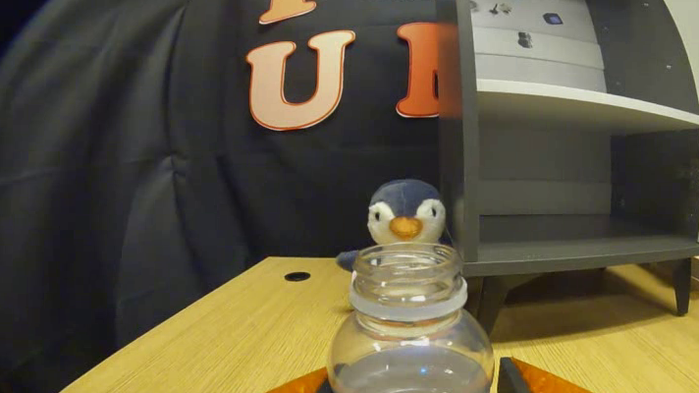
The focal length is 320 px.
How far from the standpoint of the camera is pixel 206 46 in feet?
2.839

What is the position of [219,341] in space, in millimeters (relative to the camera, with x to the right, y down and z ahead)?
(-205, 229, 390)

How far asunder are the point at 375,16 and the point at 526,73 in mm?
495

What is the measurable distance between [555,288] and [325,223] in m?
0.593

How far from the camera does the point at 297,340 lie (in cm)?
40.0

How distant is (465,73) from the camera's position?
289 mm

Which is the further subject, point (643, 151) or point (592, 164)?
point (592, 164)

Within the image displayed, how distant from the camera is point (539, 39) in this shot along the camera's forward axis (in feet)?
1.690

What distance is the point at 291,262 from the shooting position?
2.642 feet

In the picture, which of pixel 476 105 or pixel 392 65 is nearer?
pixel 476 105

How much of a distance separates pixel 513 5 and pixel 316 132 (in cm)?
62.0

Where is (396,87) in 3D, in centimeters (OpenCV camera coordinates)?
(10.7, -32.0, 76.3)

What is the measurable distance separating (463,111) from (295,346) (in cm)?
39.2

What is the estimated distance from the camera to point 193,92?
0.868 m

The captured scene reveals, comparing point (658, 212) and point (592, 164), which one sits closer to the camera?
point (658, 212)

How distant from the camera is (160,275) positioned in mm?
765

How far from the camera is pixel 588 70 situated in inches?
19.30
